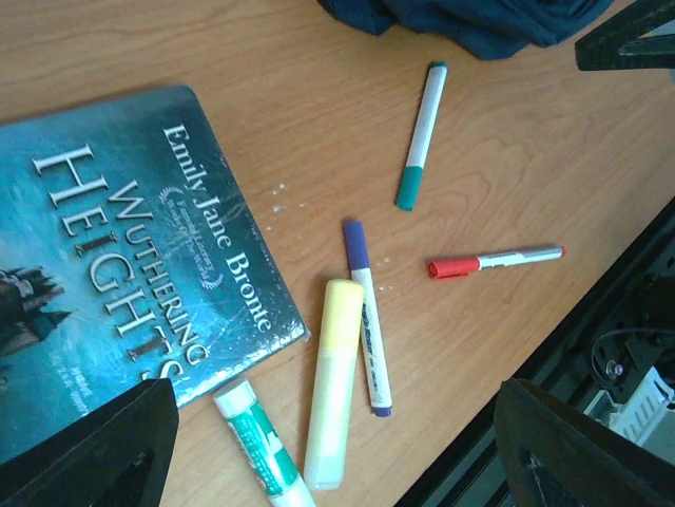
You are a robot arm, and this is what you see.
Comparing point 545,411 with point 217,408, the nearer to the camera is point 545,411.
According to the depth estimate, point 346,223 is 10.6 inches from the camera.
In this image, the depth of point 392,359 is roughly 10.7 inches.
